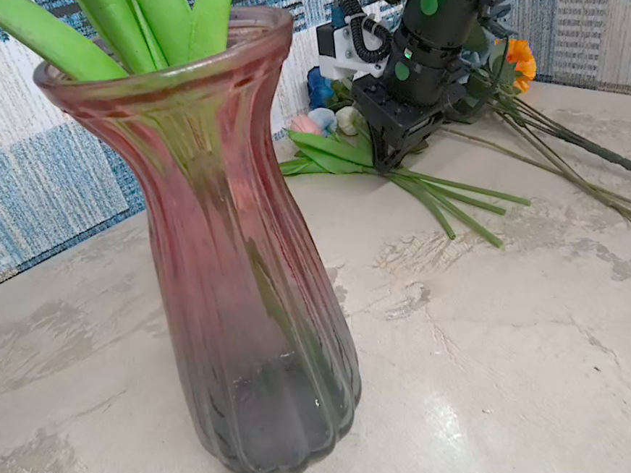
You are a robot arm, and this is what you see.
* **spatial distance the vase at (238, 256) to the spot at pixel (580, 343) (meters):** 0.236
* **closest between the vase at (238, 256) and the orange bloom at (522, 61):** vase
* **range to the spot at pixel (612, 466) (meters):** 0.241
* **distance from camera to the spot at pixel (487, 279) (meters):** 0.375
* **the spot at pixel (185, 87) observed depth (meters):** 0.163
